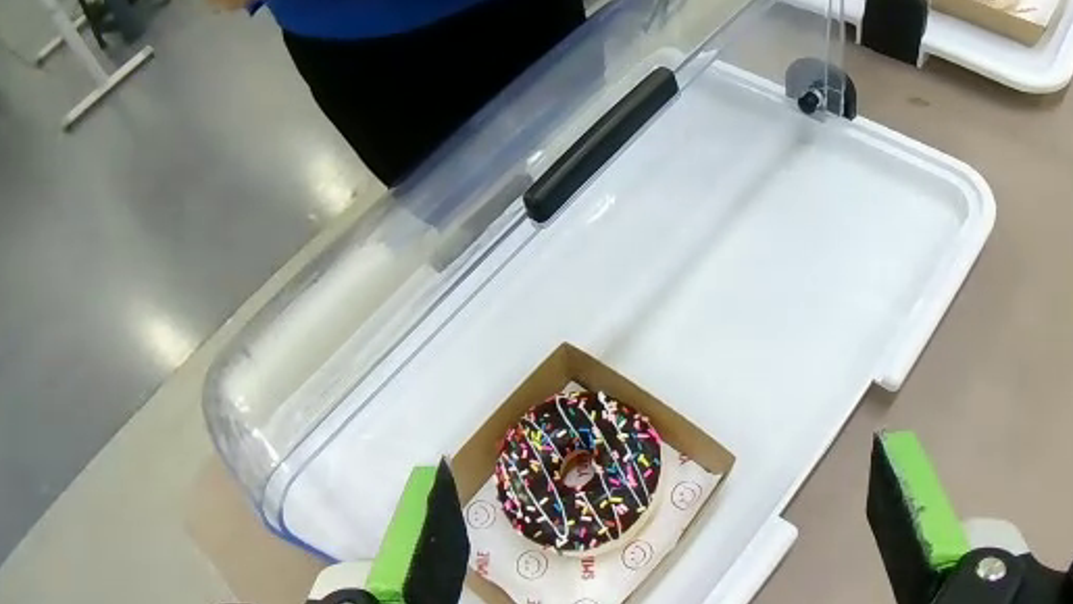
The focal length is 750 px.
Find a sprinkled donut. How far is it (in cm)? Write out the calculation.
Pixel: (580, 459)
Endpoints: (518, 530), (636, 412)
Size in pixels = sqrt((636 - 518)**2 + (530 - 412)**2) = 167 px
Physical size ~ 9.2 cm
Distance = focal length * physical size / size in pixels = 750 * 9.2 / 167 = 41.3 cm
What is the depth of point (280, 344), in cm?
30.3
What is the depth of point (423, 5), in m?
0.72
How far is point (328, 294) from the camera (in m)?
0.31
